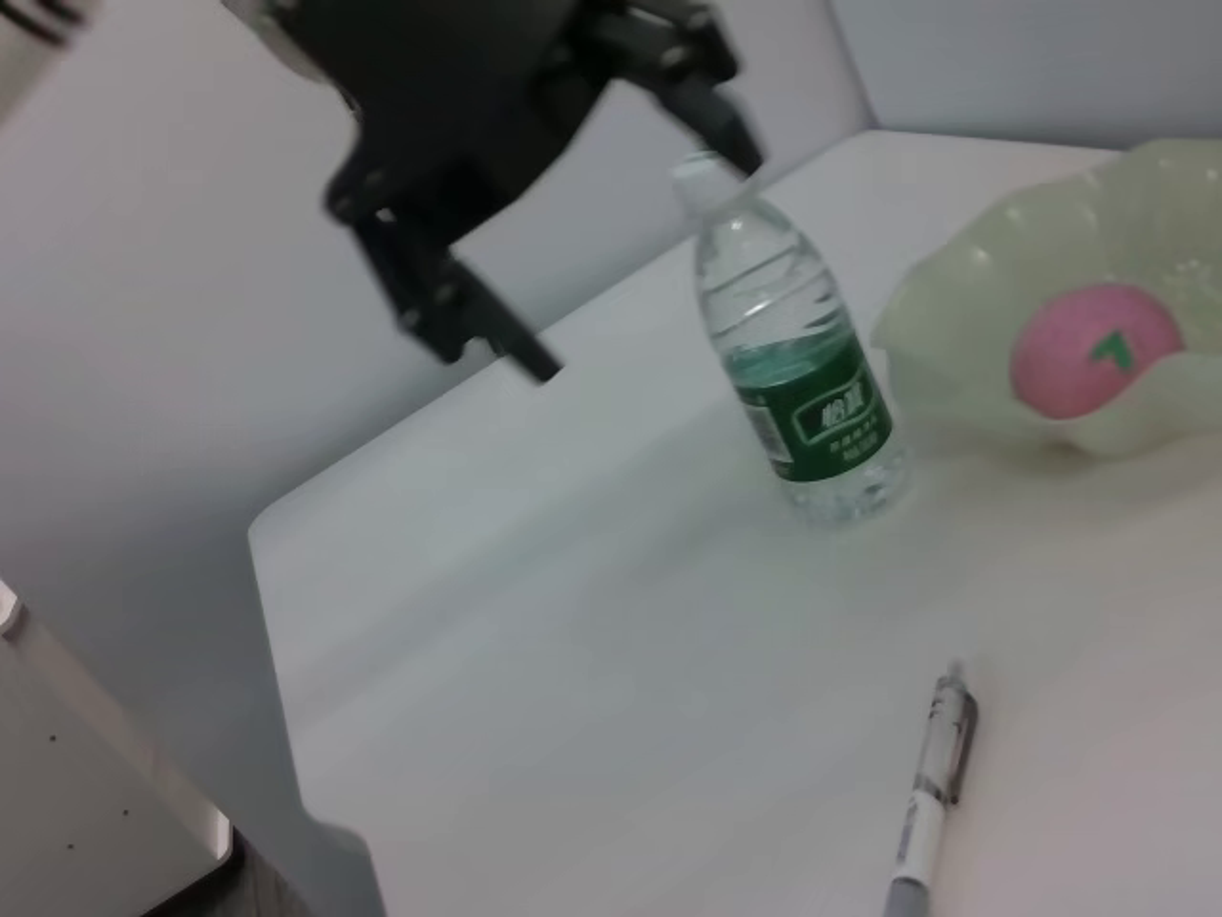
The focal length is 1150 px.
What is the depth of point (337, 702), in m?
0.613
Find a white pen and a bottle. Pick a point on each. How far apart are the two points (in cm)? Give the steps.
White pen: pixel (951, 715), depth ≈ 40.1 cm
Bottle: pixel (778, 323), depth ≈ 48.6 cm
Difference across the image ≈ 15.3 cm
Depth difference = 48.6 - 40.1 = 8.5 cm
Total distance = √(difference across the image² + depth difference²) = √(15.3² + 8.5²) = 17.5 cm
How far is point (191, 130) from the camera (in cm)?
81.7
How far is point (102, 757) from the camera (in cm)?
165.9
